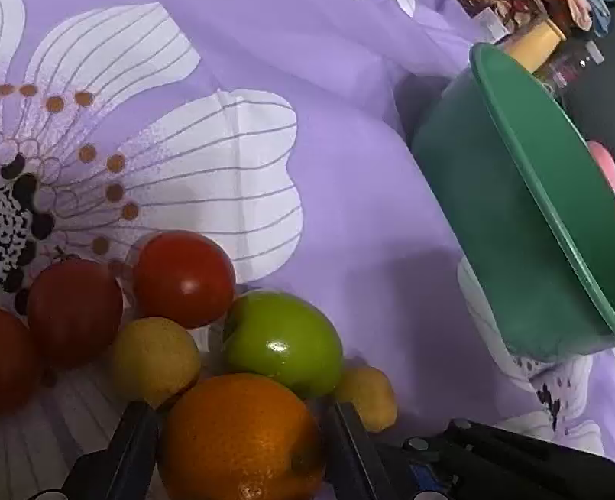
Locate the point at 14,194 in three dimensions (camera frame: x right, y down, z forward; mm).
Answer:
(-85, -18, 118)

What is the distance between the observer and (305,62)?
0.854ft

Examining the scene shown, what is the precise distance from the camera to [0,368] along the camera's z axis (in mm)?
92

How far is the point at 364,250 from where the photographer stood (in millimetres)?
193

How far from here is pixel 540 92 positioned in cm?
30.7

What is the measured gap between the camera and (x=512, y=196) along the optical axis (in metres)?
0.19

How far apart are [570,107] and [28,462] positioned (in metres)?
0.87

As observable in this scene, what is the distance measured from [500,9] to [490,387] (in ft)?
1.79

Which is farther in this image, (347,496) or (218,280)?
(218,280)

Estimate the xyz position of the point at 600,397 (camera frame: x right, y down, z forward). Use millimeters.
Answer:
(250, 114, 325)

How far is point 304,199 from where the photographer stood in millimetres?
188

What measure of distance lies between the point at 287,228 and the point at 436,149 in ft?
0.33

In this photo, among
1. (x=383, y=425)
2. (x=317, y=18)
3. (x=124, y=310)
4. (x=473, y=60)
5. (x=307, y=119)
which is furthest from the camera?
(x=317, y=18)

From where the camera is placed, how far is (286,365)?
0.14m

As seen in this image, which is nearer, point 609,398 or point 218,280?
point 218,280

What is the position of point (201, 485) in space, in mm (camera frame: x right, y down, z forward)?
(-24, 54, 97)

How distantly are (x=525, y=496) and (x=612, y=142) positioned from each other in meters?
0.77

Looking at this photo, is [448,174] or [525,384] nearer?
[525,384]

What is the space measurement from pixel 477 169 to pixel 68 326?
181 millimetres

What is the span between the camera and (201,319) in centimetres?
13.5

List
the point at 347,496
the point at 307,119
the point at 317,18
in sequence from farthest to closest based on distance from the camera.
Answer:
the point at 317,18
the point at 307,119
the point at 347,496

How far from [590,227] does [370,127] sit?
22.6cm

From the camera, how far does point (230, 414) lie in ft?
0.34
